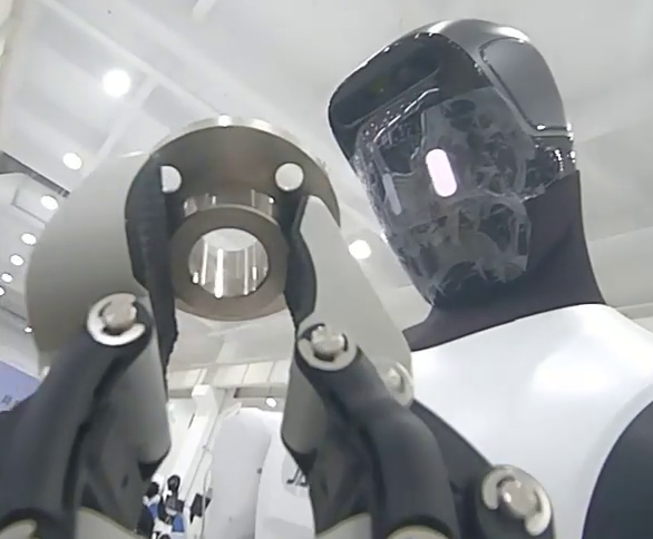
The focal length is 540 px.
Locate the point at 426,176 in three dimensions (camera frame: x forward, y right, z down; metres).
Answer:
(0.423, 0.075, -0.071)

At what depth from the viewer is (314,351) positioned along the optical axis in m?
0.09

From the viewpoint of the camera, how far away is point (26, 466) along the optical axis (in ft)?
0.22

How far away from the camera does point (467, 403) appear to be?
0.34m

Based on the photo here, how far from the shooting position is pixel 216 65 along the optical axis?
4261 millimetres

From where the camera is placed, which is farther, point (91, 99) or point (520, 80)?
point (91, 99)

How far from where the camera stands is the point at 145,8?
3.96 m

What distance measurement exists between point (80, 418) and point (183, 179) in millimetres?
64

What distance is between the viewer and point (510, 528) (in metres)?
0.08

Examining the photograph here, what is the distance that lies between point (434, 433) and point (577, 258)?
1.268 ft

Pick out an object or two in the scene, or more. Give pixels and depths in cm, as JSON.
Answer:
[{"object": "metal flange", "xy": [228, 152], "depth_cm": 12.2}]

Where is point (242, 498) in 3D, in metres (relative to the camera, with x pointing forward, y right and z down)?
(0.540, -0.083, 0.225)

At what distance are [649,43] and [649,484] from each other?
13.815ft

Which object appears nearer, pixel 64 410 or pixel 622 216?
pixel 64 410

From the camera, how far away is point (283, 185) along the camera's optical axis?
0.13 m

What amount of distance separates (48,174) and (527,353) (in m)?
7.09

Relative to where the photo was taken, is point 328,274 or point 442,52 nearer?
point 328,274

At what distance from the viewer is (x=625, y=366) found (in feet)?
1.04
